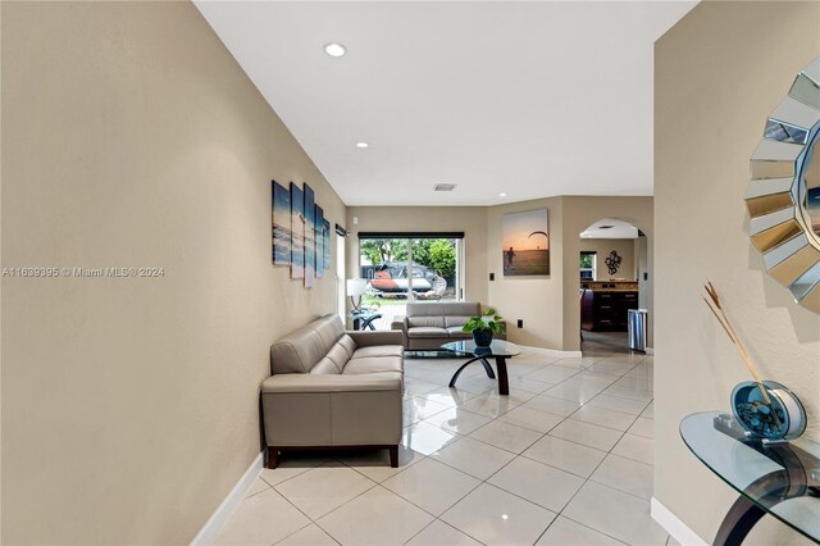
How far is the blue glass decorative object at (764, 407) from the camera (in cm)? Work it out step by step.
Opposite edges: (731, 410), (806, 411)
Real size ≈ 25.7 cm
Apparent size = √((806 − 731)² + (411 − 410)²) = 75 px
Focal length ≈ 350 px
Distance from the camera = focal length × real size / apparent size = 350 × 25.7 / 75 = 119.9 cm
